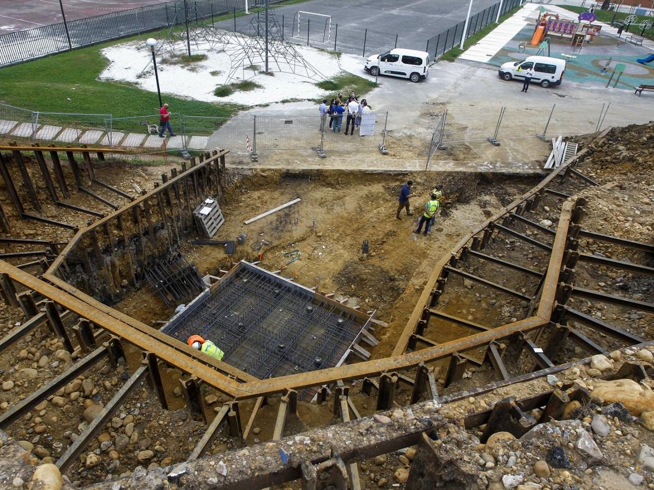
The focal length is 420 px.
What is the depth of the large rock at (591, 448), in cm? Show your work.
Edges: (578, 430), (599, 462)
Actual size: about 34.1 cm
Size in pixels = sqrt((599 - 578)^2 + (462 - 430)^2) = 38 px
Depth = focal length * actual size / size in pixels = 420 * 34.1 / 38 = 376.9 cm
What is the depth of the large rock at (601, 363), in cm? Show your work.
Edges: (589, 364), (613, 364)
Actual size: about 28.2 cm
Size in pixels = 613 - 589 = 24 px
Depth = focal length * actual size / size in pixels = 420 * 28.2 / 24 = 493.5 cm
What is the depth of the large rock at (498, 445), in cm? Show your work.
Edges: (487, 453), (508, 432)
Actual size: about 28.3 cm
Size in pixels = sqrt((508 - 487)^2 + (453 - 432)^2) = 30 px
Depth = focal length * actual size / size in pixels = 420 * 28.3 / 30 = 396.2 cm
